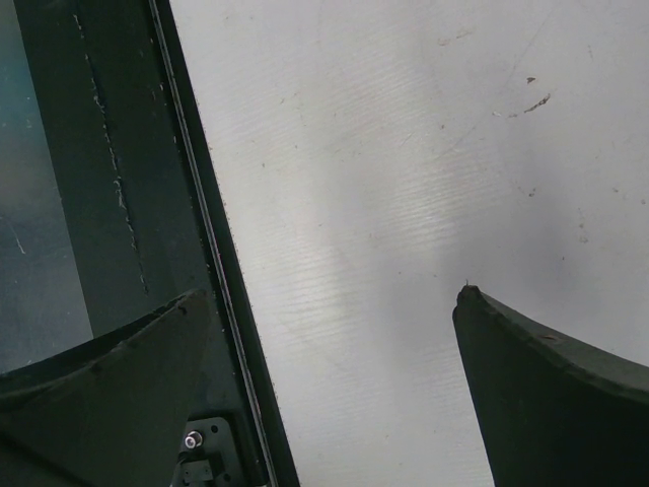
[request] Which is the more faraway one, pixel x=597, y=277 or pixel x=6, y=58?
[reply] It would be pixel x=6, y=58.
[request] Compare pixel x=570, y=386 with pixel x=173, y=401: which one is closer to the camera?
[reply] It's pixel x=570, y=386.
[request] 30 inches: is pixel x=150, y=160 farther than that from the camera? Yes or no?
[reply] No
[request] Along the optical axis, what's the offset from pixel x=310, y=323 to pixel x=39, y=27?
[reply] It's 2.7 inches deeper.
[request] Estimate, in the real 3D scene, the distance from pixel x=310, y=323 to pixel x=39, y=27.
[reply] It comes to 14.0 inches.
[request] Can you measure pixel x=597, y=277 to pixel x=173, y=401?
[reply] My estimate is 10.2 inches.
